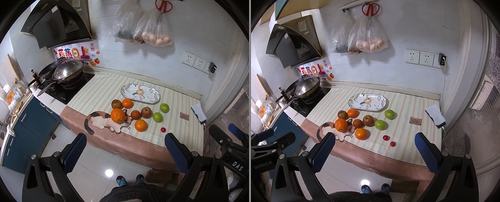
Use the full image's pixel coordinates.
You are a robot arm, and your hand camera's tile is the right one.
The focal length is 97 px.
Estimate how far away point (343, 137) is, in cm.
52.7
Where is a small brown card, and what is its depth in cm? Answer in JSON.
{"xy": [415, 120], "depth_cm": 53.9}
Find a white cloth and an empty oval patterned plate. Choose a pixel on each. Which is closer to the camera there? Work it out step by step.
White cloth: at (435, 116), depth ≈ 51.3 cm
Empty oval patterned plate: at (352, 103), depth ≈ 70.2 cm
Compare the depths: 51.3 < 70.2
Closer: white cloth
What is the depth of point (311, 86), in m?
0.737
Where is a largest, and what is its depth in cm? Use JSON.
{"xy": [341, 125], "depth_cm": 50.8}
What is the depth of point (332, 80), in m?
0.956
